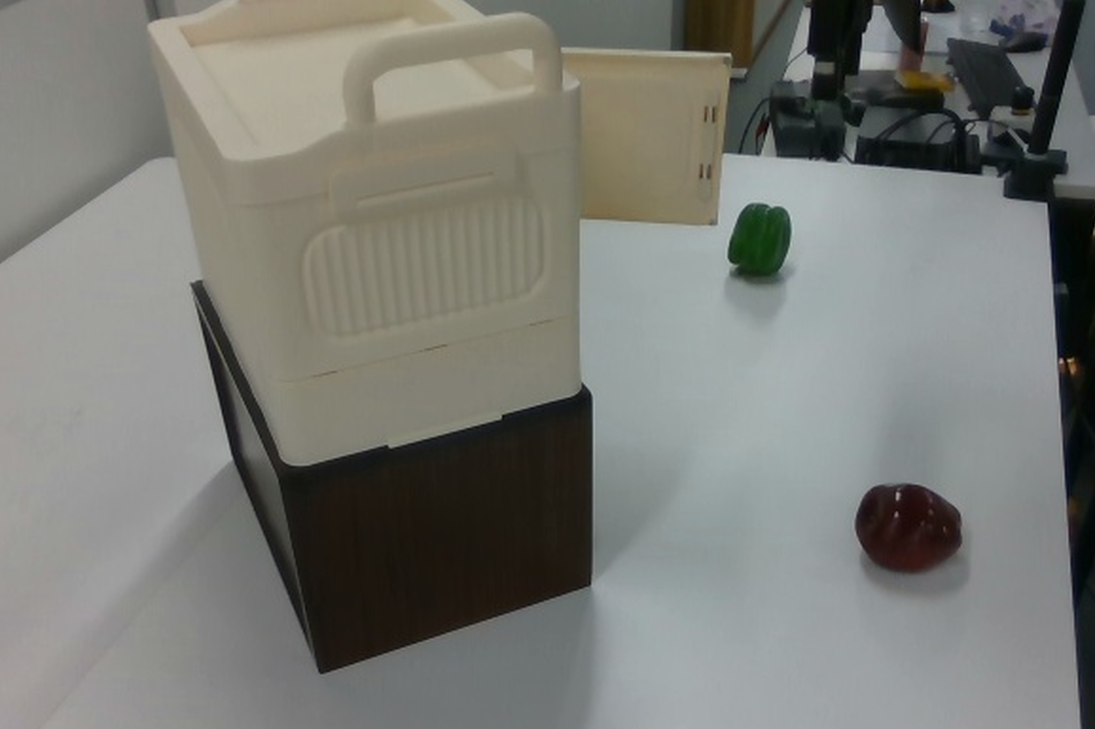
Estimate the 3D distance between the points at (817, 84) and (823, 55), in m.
0.034
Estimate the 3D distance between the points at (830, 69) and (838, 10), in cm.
5.7
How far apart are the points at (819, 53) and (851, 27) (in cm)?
4.3
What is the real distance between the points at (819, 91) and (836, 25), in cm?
6.7
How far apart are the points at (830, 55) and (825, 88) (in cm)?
4.0
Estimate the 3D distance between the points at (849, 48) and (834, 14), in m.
0.128
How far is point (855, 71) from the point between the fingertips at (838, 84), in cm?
4.3
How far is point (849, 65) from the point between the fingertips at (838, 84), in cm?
4.3
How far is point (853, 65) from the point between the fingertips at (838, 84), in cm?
4.4
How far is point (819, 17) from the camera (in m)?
1.025
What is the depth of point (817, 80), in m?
1.068
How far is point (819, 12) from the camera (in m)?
1.023
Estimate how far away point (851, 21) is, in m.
1.047
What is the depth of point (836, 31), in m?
1.023
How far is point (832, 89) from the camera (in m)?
1.072
